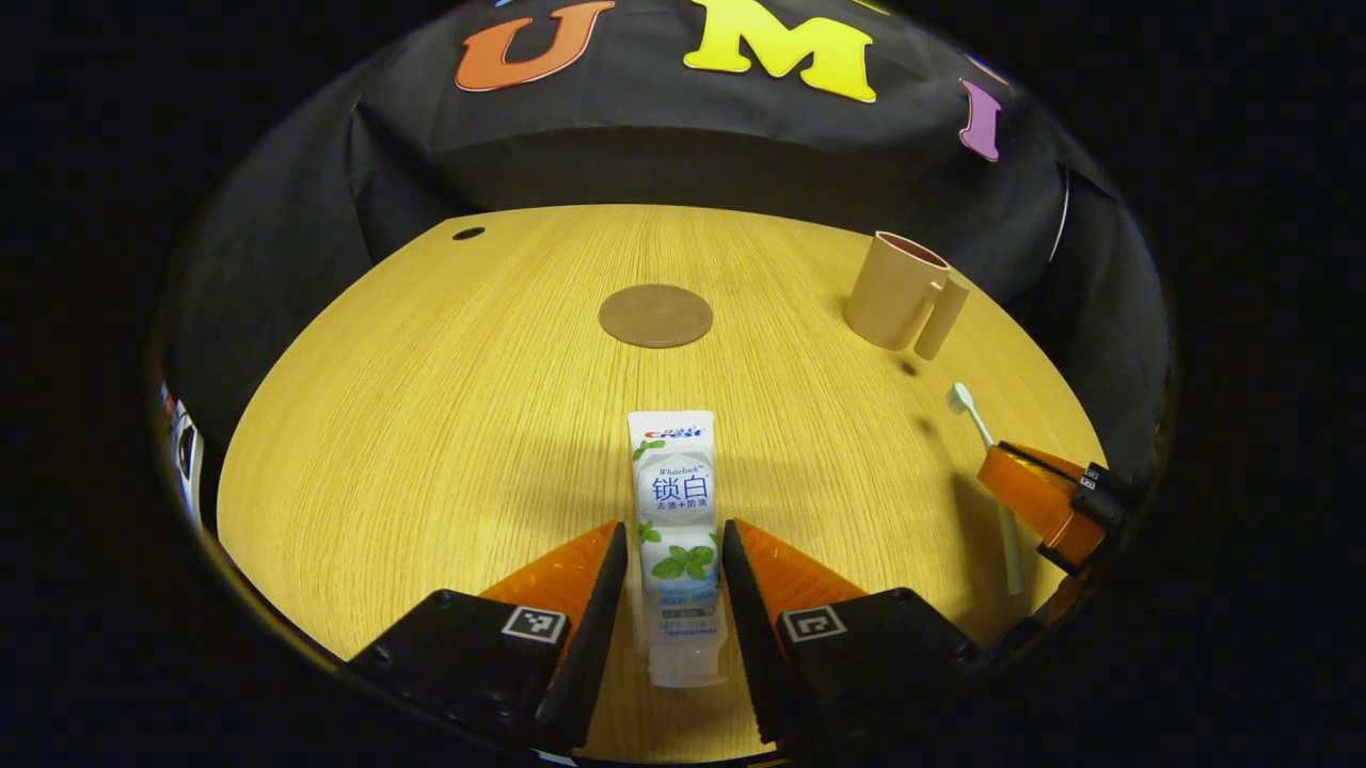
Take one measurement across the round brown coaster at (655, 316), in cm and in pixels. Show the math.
Actual size: about 9.0 cm
Edges: (599, 316), (713, 316)
Size in the image = 713 - 599 = 114 px
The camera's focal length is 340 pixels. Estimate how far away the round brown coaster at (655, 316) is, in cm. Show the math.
Depth = focal length * actual size / size in the image = 340 * 9.0 / 114 = 26.8 cm
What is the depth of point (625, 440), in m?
0.18
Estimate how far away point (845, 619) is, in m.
0.06
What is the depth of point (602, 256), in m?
0.34
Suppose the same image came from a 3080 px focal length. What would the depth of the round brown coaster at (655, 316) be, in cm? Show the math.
Depth = focal length * actual size / size in the image = 3080 * 9.0 / 114 = 243.2 cm
